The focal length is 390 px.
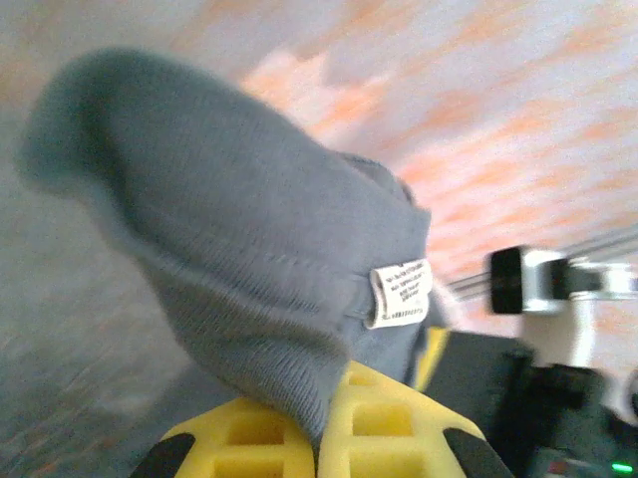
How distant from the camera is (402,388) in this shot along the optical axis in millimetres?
78

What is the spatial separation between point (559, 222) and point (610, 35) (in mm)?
360

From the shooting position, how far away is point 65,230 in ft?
1.07

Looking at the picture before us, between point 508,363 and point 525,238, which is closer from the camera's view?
point 508,363

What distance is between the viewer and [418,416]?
67 mm

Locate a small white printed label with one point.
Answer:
(400, 292)

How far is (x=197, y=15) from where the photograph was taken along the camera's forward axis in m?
0.27

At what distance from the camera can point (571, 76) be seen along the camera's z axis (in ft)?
1.16

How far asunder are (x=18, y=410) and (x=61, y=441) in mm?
36

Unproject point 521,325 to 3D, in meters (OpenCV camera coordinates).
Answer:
(0.127, 0.052, 0.239)

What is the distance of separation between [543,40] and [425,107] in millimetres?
105

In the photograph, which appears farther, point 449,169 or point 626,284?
point 449,169

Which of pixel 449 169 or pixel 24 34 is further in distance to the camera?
pixel 449 169

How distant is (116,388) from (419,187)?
1.280ft

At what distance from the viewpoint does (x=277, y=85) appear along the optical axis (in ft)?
1.08

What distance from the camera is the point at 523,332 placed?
0.772 ft

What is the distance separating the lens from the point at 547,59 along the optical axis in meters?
0.34

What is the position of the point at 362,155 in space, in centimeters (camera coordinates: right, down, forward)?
(5.2, -9.1, 42.4)
